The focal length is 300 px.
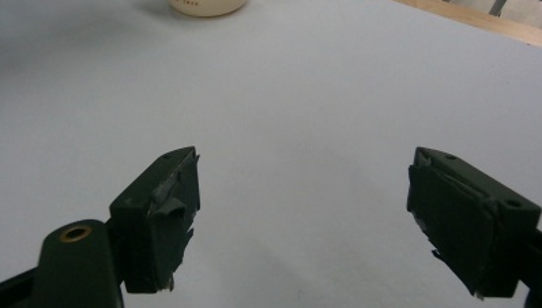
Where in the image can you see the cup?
(207, 0)

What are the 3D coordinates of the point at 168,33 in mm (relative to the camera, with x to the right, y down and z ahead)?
(-112, -132, 324)

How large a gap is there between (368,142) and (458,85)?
0.12 m

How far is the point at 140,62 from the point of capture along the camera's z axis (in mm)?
290

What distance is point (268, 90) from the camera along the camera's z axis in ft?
0.86

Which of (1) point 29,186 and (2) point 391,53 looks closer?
(1) point 29,186

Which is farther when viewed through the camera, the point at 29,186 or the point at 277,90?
the point at 277,90

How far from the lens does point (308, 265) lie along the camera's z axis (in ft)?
0.54

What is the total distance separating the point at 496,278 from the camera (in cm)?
6.7

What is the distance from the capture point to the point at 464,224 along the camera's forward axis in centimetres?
7.1

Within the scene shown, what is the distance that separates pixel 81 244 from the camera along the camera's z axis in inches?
2.51

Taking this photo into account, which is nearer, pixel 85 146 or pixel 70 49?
pixel 85 146

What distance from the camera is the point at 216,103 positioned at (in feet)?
0.82

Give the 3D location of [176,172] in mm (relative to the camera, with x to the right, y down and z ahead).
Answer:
(-27, 5, 85)

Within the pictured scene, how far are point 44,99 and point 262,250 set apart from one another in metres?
0.23

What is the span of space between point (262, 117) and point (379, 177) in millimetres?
101

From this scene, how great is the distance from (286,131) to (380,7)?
0.25 meters

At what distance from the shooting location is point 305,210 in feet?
0.61
